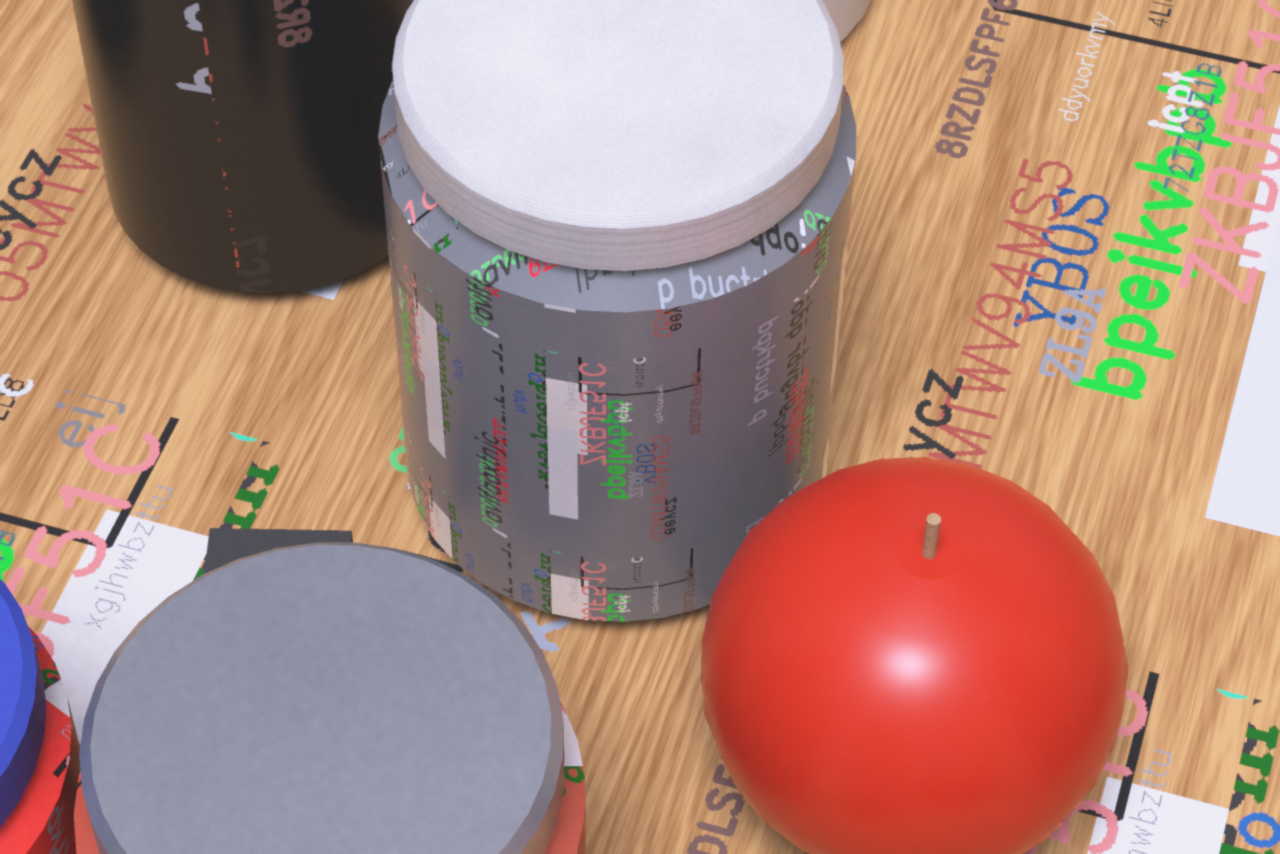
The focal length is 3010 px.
1. Which is nearest the camera out of point (890, 42) and the jar @ (614, 284)?
jar @ (614, 284)
2. Tell me the distance between the camera and point (989, 462). Measure in millimetres.
638
3. Quick one: depth of point (4, 685)? Measure in millimetres.
485
4. how far between the jar @ (614, 284) and point (850, 378)
Measure in millimetres.
133
5. Which of the two, point (850, 378) or point (19, 635), is further from the camera?
point (850, 378)
6. So how far away from us is point (620, 502) in this picture? Measure in millimetres.
574
7. Estimate the distance from the camera to point (445, 499). Measure in millimetres.
599
